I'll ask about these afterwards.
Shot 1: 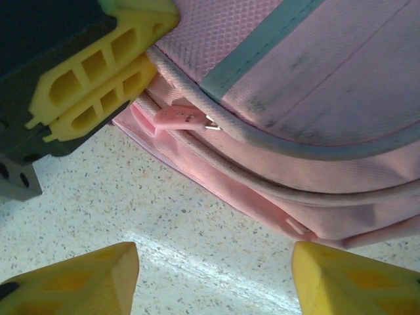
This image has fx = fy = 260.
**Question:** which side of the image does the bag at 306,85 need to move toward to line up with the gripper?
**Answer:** left

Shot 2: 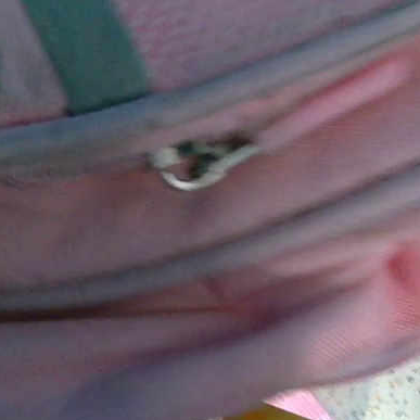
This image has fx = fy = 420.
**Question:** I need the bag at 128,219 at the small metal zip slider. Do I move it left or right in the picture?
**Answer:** right

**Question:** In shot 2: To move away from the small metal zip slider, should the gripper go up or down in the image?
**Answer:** down

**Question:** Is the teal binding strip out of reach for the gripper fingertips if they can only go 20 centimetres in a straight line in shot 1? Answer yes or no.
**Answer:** no

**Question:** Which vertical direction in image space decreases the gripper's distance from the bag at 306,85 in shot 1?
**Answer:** up

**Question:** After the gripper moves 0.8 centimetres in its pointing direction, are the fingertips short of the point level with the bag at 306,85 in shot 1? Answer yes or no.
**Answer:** yes

